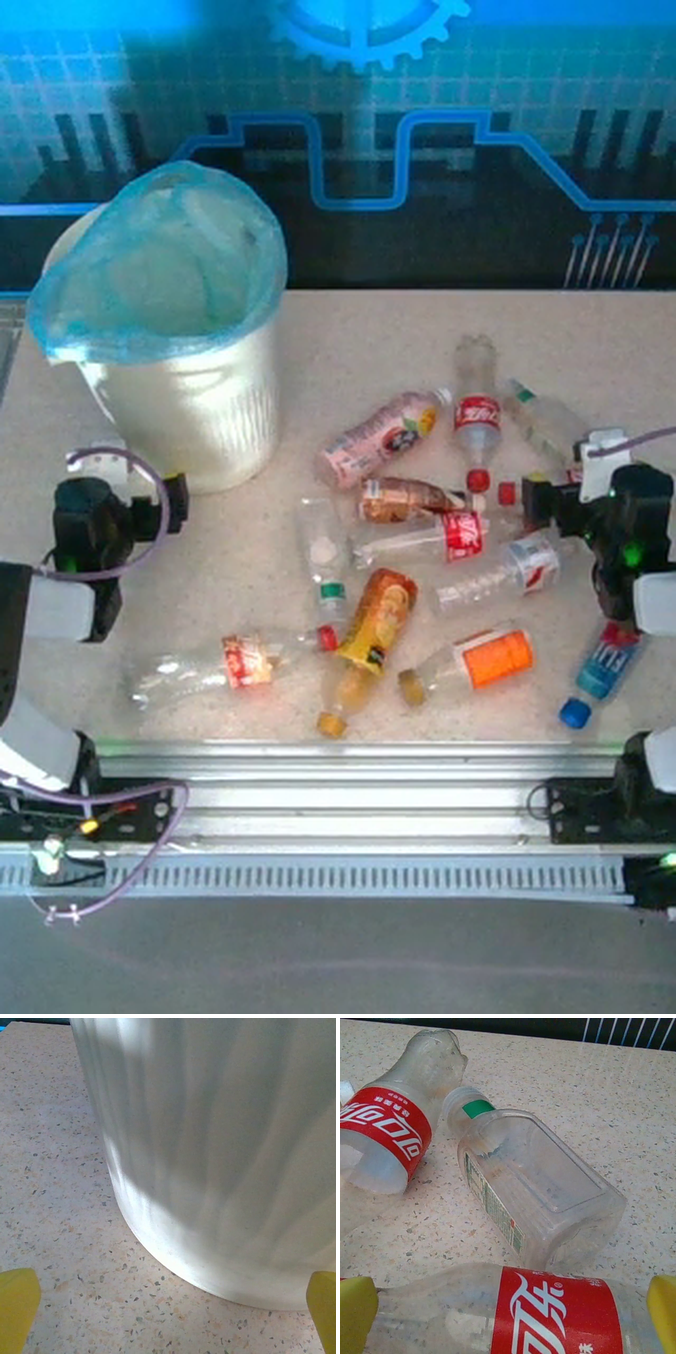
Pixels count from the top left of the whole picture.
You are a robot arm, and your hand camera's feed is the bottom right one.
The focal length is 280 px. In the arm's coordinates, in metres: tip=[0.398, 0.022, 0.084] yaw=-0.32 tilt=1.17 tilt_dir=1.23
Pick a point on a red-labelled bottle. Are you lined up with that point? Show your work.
Red-labelled bottle: pixel (562, 1315)
Going straight down, the gripper lands at: (509, 1303)
Offset right in the image ≈ 0.019 m
Offset up in the image ≈ -0.004 m
Image right, in the arm's axes = (cos(yaw), sin(yaw)) = (cos(-0.32), sin(-0.32)) = (0.949, -0.315)
Image up, in the arm's axes = (-sin(yaw), cos(yaw)) = (0.315, 0.949)
Move = offset right × image right + offset up × image up = 0.019 × (0.949, -0.315) + (-0.004) × (0.315, 0.949) = (0.017, -0.010) m
New position = tip + move = (0.398, 0.022) + (0.017, -0.010) = (0.415, 0.012) m
Distance to move = √(0.017² + (-0.010)²) = 0.01972 m
Lined up (within 0.02 m)? 0.01972 < 0.02, so yes
